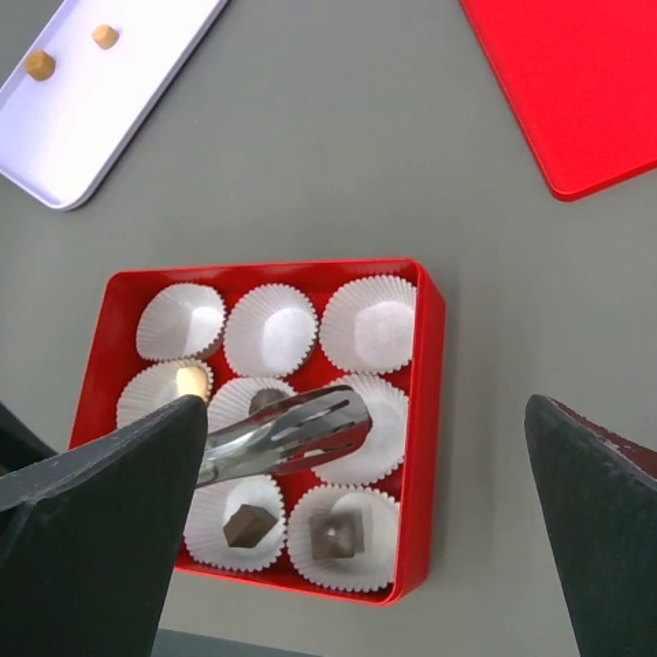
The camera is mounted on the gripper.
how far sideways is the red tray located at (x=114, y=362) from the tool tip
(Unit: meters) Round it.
Left 0.20 meters
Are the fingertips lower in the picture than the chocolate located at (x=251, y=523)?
No
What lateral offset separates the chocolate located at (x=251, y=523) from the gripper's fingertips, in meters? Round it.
Left 0.08 meters
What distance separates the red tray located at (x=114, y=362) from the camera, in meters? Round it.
0.41 meters
